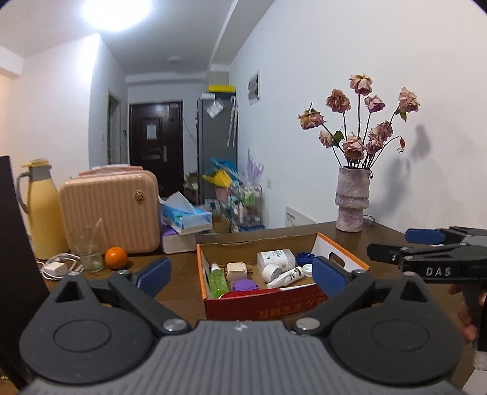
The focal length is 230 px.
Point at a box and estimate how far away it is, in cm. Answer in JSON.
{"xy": [262, 303], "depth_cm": 34.0}
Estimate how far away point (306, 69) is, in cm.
129.5
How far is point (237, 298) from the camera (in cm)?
32.7
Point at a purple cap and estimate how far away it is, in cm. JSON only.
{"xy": [244, 284], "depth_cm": 44.9}
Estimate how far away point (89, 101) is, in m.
2.057
